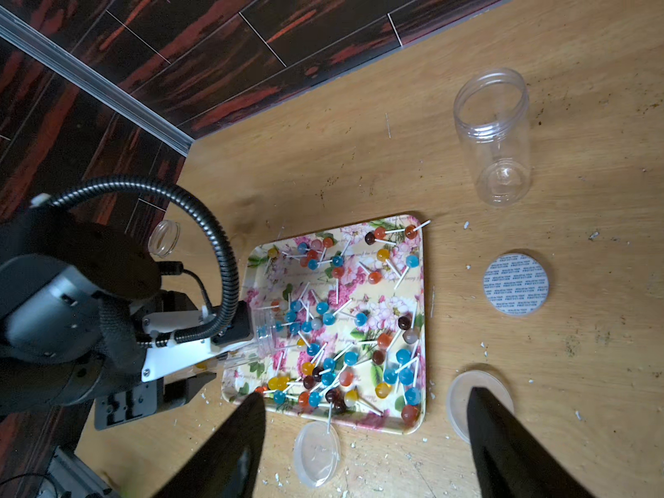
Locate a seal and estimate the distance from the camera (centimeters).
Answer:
(516, 283), 23.6 centimeters

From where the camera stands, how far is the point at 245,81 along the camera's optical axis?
0.62 m

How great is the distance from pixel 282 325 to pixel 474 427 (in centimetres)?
33.1

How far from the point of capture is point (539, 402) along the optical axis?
209 mm

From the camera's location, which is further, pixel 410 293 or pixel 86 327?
pixel 410 293

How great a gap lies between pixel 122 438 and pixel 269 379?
0.36 meters

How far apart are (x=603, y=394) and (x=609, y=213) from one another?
141 millimetres

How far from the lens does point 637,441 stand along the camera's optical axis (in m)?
0.17

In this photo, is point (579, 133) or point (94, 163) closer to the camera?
point (579, 133)

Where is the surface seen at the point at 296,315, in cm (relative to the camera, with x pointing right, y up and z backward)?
(-4.5, -8.4, -38.6)

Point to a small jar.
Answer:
(164, 238)

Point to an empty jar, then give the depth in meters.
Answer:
(494, 146), 0.203 meters

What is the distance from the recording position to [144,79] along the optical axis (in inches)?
26.91

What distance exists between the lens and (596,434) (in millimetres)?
184

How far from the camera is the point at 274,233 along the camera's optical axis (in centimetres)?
48.2

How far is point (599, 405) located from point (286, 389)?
1.008 feet

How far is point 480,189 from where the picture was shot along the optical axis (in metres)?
0.27

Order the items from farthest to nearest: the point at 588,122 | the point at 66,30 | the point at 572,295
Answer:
the point at 66,30, the point at 588,122, the point at 572,295

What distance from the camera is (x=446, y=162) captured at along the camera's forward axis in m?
0.33

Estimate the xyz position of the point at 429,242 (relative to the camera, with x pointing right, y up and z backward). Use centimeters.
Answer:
(11.4, 0.7, -31.1)
